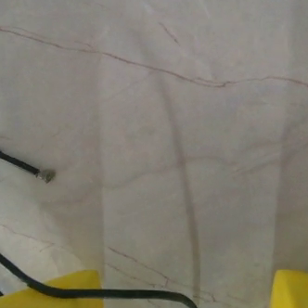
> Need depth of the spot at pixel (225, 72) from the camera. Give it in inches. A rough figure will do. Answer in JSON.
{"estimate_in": 3}
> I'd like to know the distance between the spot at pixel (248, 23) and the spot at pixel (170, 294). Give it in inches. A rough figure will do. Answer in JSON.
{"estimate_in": 3}
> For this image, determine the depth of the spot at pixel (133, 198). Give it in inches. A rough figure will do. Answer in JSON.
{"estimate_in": 4}
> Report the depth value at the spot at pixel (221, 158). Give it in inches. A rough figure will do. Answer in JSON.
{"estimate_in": 4}
